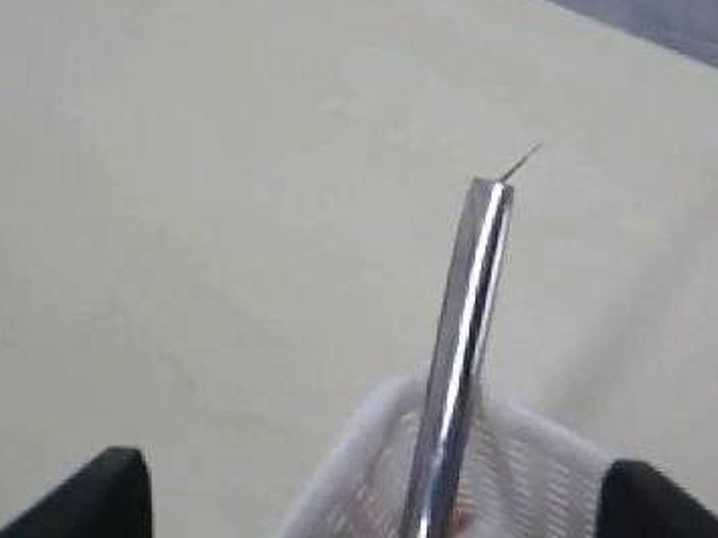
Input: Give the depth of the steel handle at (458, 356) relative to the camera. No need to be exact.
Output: Somewhere near 0.23 m.
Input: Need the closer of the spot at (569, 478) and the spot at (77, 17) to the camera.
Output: The closer one is the spot at (569, 478).
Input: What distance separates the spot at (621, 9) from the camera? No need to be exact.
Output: Its depth is about 0.80 m.
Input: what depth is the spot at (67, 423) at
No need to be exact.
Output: 0.34 m or so.
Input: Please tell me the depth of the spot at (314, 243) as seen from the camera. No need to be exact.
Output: 0.36 m.
